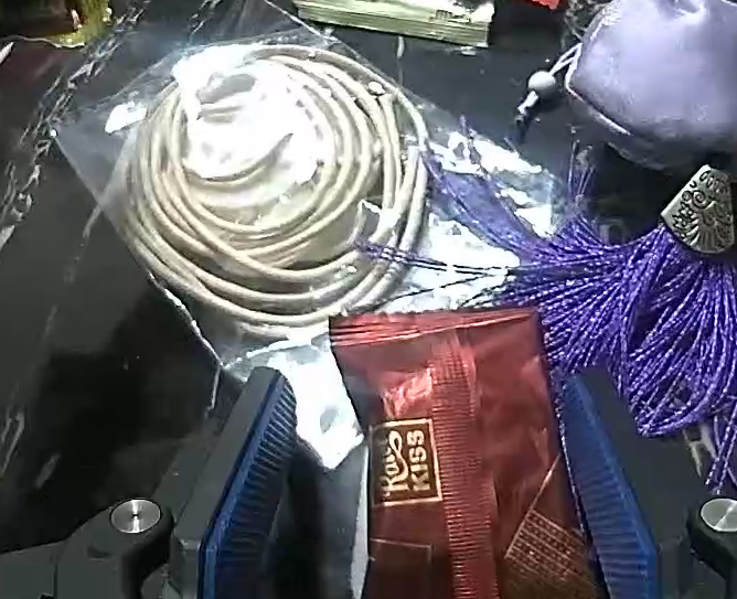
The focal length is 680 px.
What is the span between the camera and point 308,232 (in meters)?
0.153

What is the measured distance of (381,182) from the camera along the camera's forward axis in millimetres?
158

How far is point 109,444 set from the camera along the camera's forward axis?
0.143 meters

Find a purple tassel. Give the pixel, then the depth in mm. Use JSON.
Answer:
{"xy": [664, 322], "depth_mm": 131}

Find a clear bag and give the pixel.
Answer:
(279, 179)

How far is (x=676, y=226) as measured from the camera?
13.1 centimetres

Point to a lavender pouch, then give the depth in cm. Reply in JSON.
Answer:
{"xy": [676, 92], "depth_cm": 12.8}

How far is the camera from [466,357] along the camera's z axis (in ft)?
0.404

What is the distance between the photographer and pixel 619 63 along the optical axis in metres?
0.134

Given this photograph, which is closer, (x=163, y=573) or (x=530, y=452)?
(x=163, y=573)

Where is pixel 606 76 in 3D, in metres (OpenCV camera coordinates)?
(0.052, -0.048, 0.136)

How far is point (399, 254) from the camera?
6.03 inches

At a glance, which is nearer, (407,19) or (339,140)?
(339,140)

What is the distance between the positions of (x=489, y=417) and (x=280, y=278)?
60 mm

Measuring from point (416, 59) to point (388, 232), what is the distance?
2.95 inches

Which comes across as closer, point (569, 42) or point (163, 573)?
point (163, 573)

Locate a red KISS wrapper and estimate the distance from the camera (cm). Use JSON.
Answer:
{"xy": [467, 499], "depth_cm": 11.1}

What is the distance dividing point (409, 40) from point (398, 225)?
84mm

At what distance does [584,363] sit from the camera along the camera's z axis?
0.130 metres

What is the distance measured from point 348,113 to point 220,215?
41mm

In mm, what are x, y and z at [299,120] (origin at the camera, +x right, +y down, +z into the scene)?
(-17, -43, 162)
